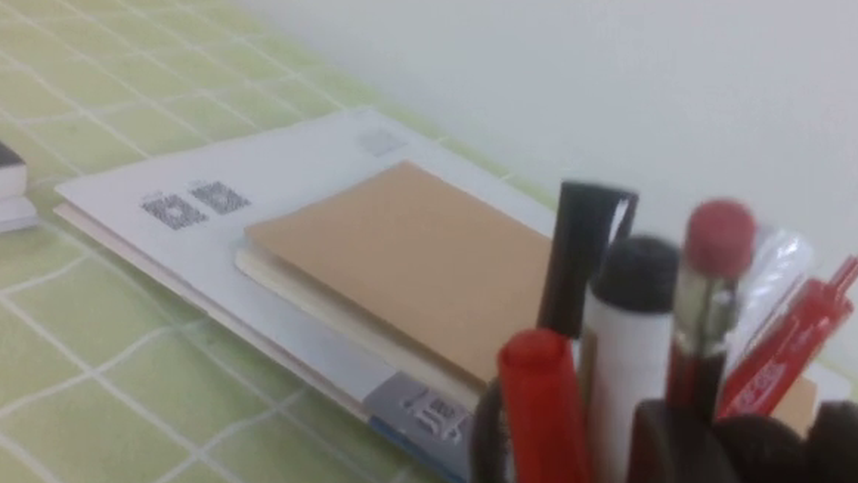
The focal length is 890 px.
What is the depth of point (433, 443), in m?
0.284
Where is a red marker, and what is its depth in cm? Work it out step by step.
Position in the image: (535, 361)
Edges: (515, 460), (585, 447)
Span in the image = √((585 − 515)² + (460 − 447)²) = 71 px
Physical span ≈ 1.2 cm
Depth = focal length × physical span ÷ span in the image = 890 × 1.2 ÷ 71 = 15.0 cm
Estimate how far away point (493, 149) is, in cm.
56.0
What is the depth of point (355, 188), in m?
0.392
